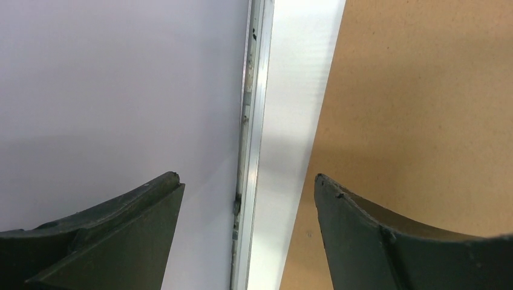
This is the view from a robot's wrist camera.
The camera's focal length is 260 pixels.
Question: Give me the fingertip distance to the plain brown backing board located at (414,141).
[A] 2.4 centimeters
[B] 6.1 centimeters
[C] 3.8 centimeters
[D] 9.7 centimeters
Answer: [D]

